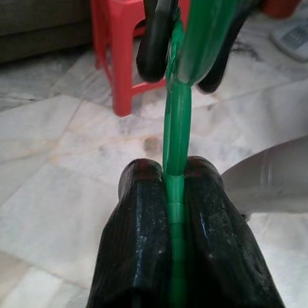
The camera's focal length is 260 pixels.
### Please compute the straight-line distance between the green bar at column 176, row 115 and the surface at column 77, row 217. In centimeters, please. Leave out the unit.
86.4

### Which one is deeper in the image, the surface at column 107, row 134 or the green bar at column 176, row 115?
surface at column 107, row 134

### What distance separates the surface at column 126, row 123 from the camera, in centimeters? Leave out the unit.
102.9

